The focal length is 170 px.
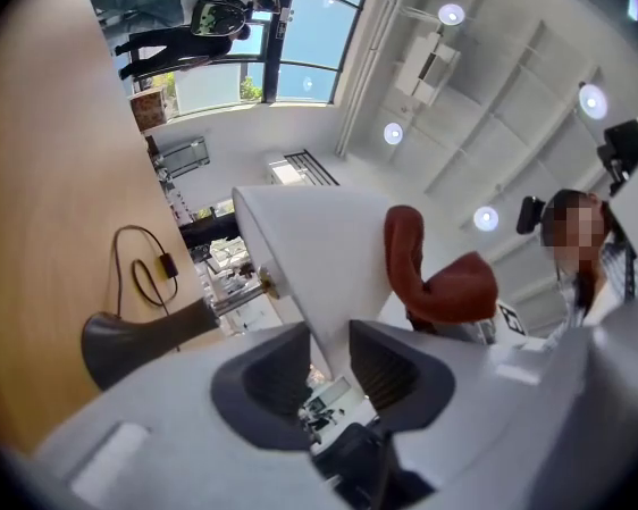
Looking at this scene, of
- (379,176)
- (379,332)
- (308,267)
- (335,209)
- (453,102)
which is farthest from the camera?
(379,176)

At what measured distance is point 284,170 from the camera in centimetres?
333.9

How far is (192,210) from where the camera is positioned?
3434 millimetres

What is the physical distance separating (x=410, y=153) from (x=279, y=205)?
4.903m

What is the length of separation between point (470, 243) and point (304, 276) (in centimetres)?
494.0

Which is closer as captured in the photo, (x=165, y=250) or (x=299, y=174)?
(x=165, y=250)

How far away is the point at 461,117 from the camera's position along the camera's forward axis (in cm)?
222.1

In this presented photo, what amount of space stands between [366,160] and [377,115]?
1.336m

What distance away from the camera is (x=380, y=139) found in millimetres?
3949

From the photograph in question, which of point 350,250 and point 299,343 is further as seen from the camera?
point 350,250

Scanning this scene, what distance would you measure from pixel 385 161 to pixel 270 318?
564.9 cm

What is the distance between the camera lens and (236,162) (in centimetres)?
319.5

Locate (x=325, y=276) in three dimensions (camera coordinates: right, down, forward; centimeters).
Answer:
(0.4, 1.5, 11.5)

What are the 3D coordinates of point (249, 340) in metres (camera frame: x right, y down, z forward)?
(-0.035, 0.043, 0.079)

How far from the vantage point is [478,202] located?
284.4 centimetres

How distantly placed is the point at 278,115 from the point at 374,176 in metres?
2.721

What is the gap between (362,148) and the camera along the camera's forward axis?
448.6 cm

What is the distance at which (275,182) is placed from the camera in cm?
380.2

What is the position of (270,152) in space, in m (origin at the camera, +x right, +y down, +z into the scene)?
(-1.140, -2.364, 3.481)

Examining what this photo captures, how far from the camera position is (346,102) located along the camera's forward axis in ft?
10.694

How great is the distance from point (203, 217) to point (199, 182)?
1.018m

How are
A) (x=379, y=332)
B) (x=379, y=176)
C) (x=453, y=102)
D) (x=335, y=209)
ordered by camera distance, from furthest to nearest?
(x=379, y=176) > (x=453, y=102) > (x=335, y=209) > (x=379, y=332)

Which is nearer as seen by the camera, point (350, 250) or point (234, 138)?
point (350, 250)
